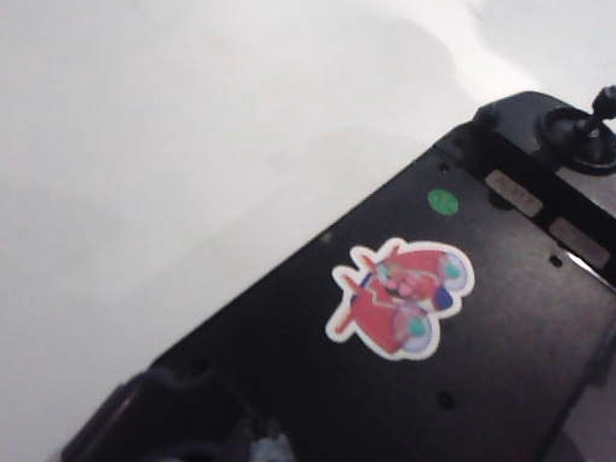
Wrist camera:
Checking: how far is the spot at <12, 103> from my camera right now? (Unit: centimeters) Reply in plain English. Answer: Looking through the camera, the spot at <12, 103> is about 17.4 centimeters away.
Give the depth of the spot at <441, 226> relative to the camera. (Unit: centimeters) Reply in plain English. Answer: The depth of the spot at <441, 226> is 17.1 centimeters.
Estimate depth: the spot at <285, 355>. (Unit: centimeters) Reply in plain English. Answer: Along the camera's viewing axis, the spot at <285, 355> is 13.5 centimeters out.
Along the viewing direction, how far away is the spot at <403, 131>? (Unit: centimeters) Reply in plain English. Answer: From the viewpoint of this photo, the spot at <403, 131> is 23.1 centimeters away.
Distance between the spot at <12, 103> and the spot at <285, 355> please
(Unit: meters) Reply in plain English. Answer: The distance from the spot at <12, 103> to the spot at <285, 355> is 0.119 meters.
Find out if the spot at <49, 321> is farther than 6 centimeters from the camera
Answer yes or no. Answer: Yes
